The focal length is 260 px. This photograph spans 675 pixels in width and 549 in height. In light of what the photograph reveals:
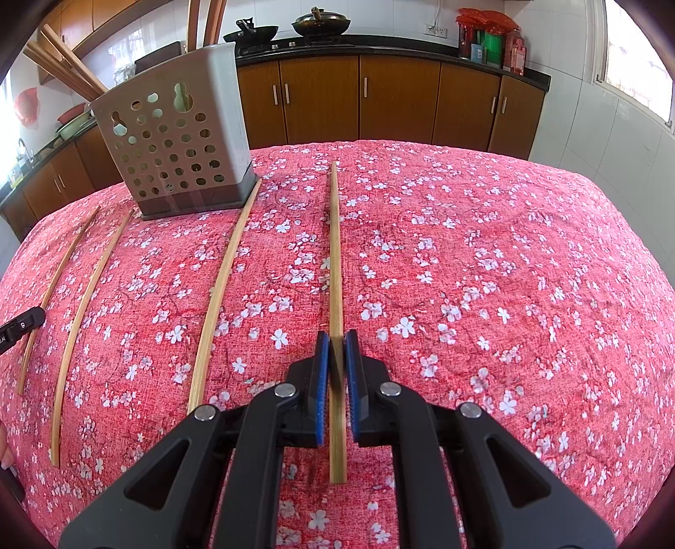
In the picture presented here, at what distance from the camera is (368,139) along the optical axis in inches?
49.47

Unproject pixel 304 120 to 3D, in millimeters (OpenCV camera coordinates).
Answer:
(-166, -786, 1158)

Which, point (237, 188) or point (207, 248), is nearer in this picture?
point (207, 248)

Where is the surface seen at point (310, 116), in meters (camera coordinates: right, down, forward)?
(-0.137, -0.799, 1.146)

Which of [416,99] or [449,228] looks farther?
[416,99]

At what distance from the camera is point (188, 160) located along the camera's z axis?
175mm

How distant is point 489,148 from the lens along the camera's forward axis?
1.26 m

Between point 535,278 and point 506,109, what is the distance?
5.062 feet

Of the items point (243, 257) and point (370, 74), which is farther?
point (370, 74)

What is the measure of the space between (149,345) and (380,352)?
0.14 meters

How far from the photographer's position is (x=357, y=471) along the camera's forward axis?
0.09 metres

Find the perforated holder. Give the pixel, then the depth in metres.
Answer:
(177, 139), 0.158 metres

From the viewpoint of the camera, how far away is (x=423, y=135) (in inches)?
48.69

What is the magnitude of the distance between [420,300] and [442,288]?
1.8cm

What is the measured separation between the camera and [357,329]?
0.13 metres

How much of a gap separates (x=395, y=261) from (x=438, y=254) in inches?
1.25

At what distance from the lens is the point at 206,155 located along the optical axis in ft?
0.57

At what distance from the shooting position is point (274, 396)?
0.07m
